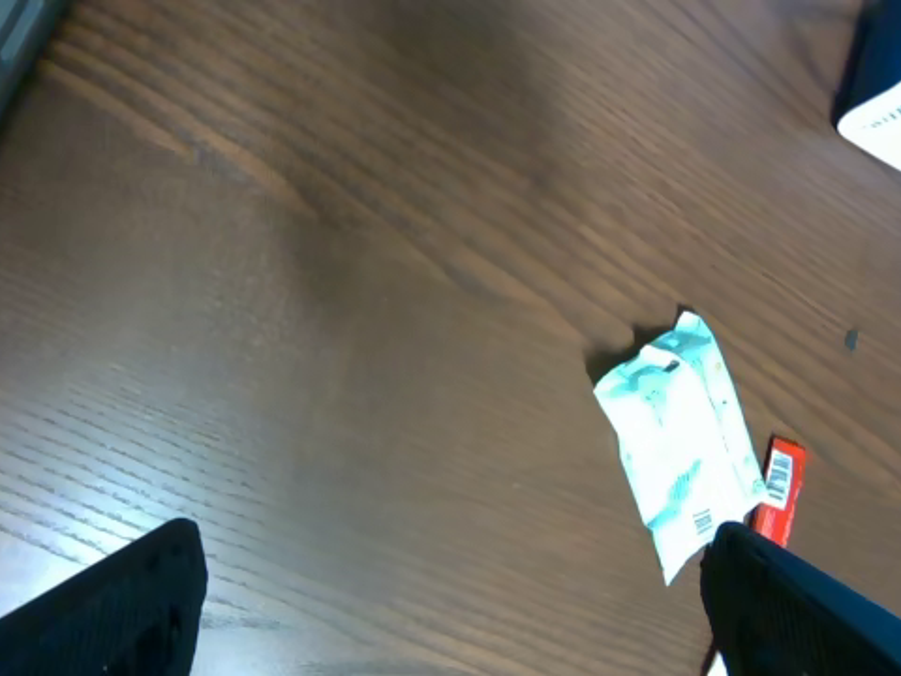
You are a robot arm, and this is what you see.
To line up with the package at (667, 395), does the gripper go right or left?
Right
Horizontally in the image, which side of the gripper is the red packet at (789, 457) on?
Right
